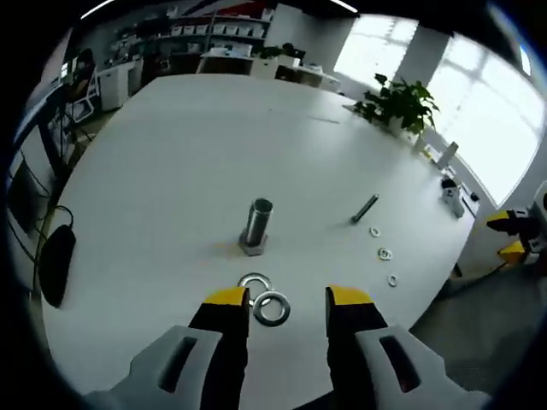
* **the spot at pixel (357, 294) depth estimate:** 8.6 centimeters
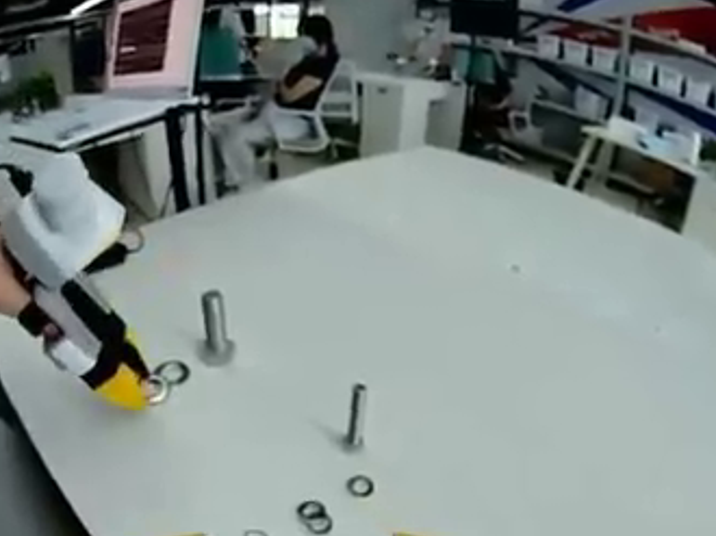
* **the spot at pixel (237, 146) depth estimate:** 252.1 centimeters
